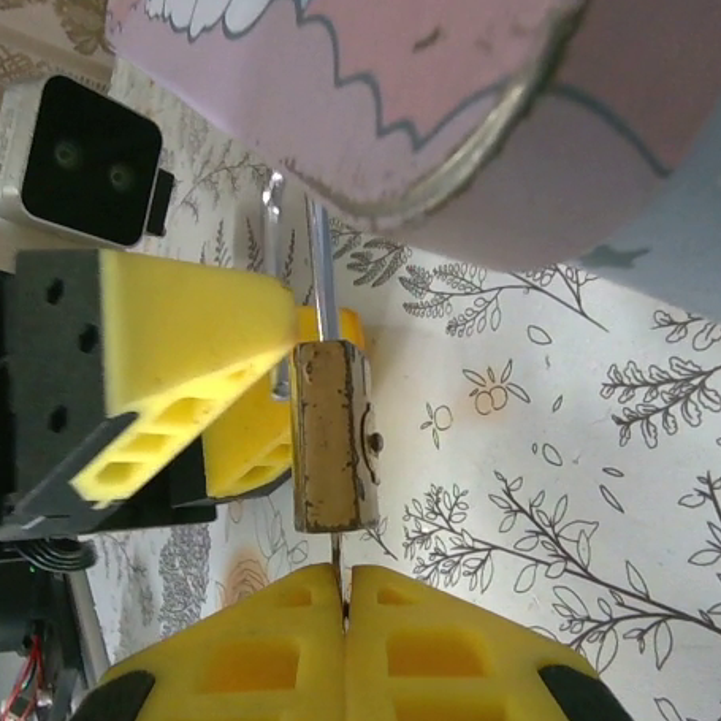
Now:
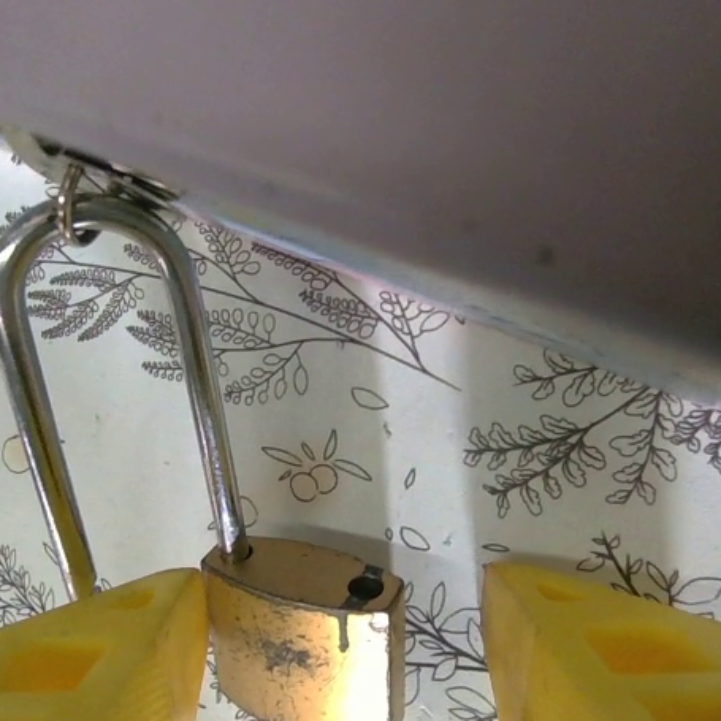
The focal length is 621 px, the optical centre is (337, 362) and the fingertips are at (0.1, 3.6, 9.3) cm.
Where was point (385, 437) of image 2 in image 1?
[545, 367]
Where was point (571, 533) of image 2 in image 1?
[680, 468]
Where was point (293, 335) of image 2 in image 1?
[496, 283]
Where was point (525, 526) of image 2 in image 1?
[640, 457]
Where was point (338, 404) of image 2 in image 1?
[517, 339]
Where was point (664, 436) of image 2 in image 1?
out of view
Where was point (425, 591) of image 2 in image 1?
[552, 500]
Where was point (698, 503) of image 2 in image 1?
out of view
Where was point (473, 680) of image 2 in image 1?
[575, 584]
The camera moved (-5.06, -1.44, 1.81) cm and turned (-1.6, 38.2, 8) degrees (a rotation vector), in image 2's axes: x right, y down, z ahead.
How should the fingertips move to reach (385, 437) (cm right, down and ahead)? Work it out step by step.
Match in image 1: (545, 367)
Lens distortion: small
Without the rotation = (545, 367) rotated by (1.6, -38.2, -8) degrees = (114, 350)
Shift in x = 114 - 385 = -271 px
Pixels from centre = 114 - 337 = -223 px
Depth = (focal length * move right - pixels from centre * move ahead) / shift = (621 * (-5.06) - (-223) * 1.81) / (-271) = (-3142.26 - (-403.63)) / (-271) = -2738.63 / (-271) = 10.1 cm
Right of the camera = (x - centre x) * depth / focal length = (385 - 337) * 10.1 / 621 = 0.8 cm
Down from the camera = (y - centre y) * depth / focal length = (437 - 362) * 10.1 / 621 = 1.2 cm
From the fingertips = (right, down, depth) - fingertips = (0.8, 1.2, 10.1) - (0.1, 3.6, 9.3) = (0.7, -2.4, 0.8) cm
If I closed now, would that point be between the fingertips? no
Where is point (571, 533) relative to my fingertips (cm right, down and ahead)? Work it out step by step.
Match in image 1: (680, 468)
Lens distortion: small
Without the rotation = (680, 468) rotated by (1.6, -38.2, -8) degrees = (245, 423)
Shift in x = 245 - 571 = -326 px
Pixels from centre = 245 - 337 = -92 px
Depth = (focal length * move right - pixels from centre * move ahead) / shift = (621 * (-5.06) - (-92) * 1.81) / (-326) = (-3142.26 - (-166.52)) / (-326) = -2975.74 / (-326) = 9.1 cm
Right of the camera = (x - centre x) * depth / focal length = (571 - 337) * 9.1 / 621 = 3.4 cm
Down from the camera = (y - centre y) * depth / focal length = (533 - 362) * 9.1 / 621 = 2.5 cm
From the fingertips = (right, down, depth) - fingertips = (3.4, 2.5, 9.1) - (0.1, 3.6, 9.3) = (3.3, -1.1, -0.2) cm
If I closed now, would that point be between the fingertips? maybe
